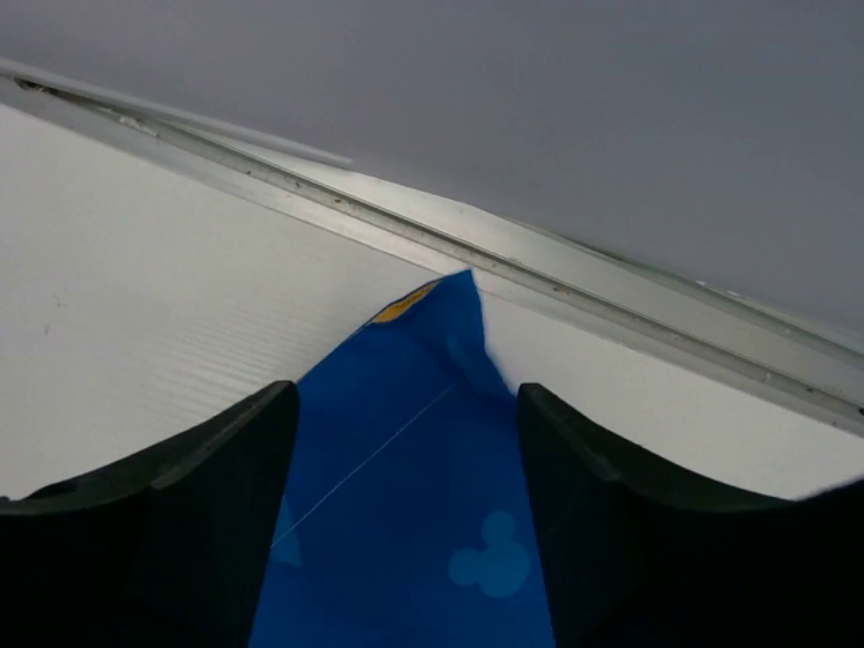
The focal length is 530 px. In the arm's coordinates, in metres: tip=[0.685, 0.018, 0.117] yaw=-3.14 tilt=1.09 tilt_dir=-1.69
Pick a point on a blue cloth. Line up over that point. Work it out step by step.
Blue cloth: pixel (407, 547)
Where the gripper would land: (373, 407)
Gap right in the image ~ 0.015 m
Gap up in the image ~ -0.058 m
Image right, in the arm's axes = (cos(yaw), sin(yaw)) = (cos(-3.14), sin(-3.14)) = (-1.000, -0.002)
Image up, in the arm's axes = (-sin(yaw), cos(yaw)) = (0.002, -1.000)
Move = gap right * image right + gap up * image up = 0.015 * (-1.000, -0.002) + (-0.058) * (0.002, -1.000) = (-0.015, 0.058) m
Goal = tip + move = (0.685, 0.018) + (-0.015, 0.058) = (0.670, 0.076) m
Distance to move = sqrt((-0.015)**2 + 0.058**2) = 0.060 m
Lined up to begin with (within 0.02 m)? 0.060 >= 0.02, so no
